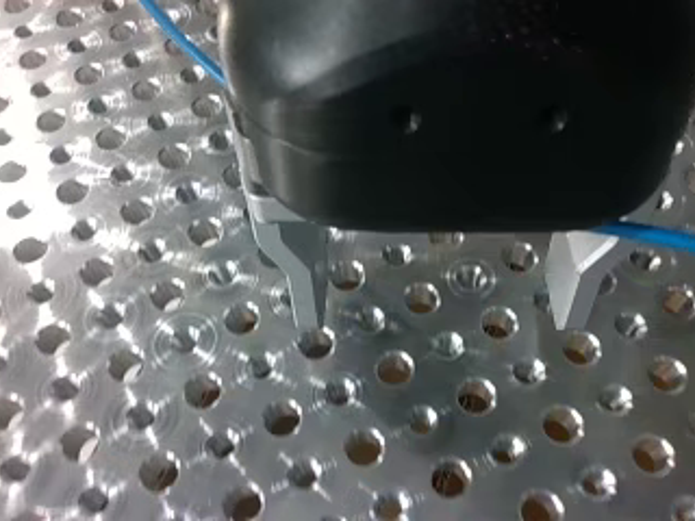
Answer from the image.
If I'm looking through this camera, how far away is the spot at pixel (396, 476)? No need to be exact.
14 cm
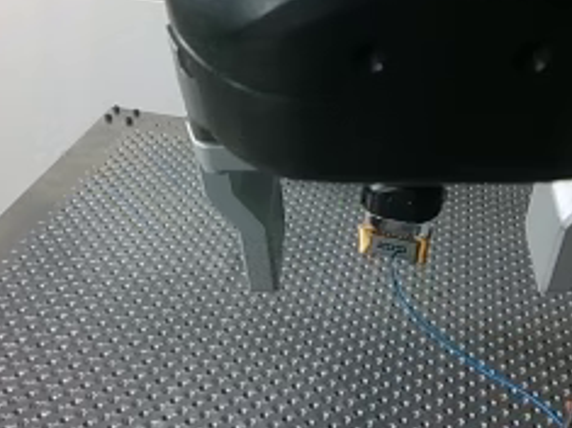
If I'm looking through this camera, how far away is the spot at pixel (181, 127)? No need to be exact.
110 cm
